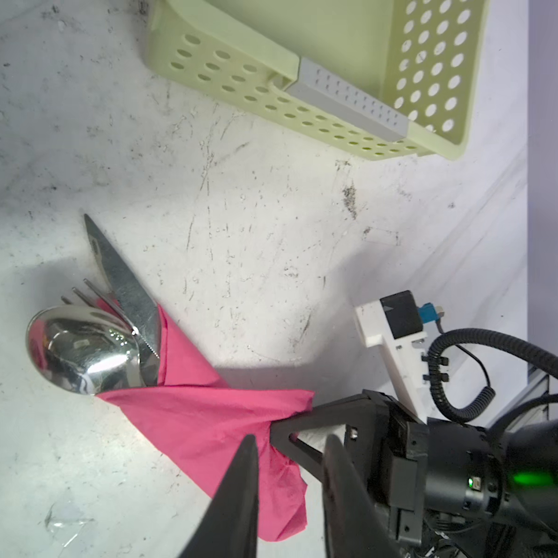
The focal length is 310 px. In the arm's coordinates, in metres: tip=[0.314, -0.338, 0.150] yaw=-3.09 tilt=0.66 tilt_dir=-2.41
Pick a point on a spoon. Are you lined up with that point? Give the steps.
Spoon: pixel (83, 352)
Where the gripper would land if it went straight down: (185, 345)
Gap right in the picture ~ -0.056 m
Gap up in the picture ~ 0.011 m (as if seen from straight overhead; perspective puts the point's pixel below the landing spot)
Picture right, in the arm's axes = (cos(yaw), sin(yaw)) = (cos(-3.09), sin(-3.09)) = (-0.999, -0.052)
Picture up, in the arm's axes = (-sin(yaw), cos(yaw)) = (0.052, -0.999)
Move = gap right * picture right + gap up * picture up = -0.056 * (-0.999, -0.052) + 0.011 * (0.052, -0.999) = (0.057, -0.008) m
New position = tip + move = (0.314, -0.338) + (0.057, -0.008) = (0.371, -0.346) m
Distance to move = sqrt(0.057**2 + (-0.008)**2) = 0.058 m
Lined up (within 0.02 m)? 0.058 >= 0.02, so no
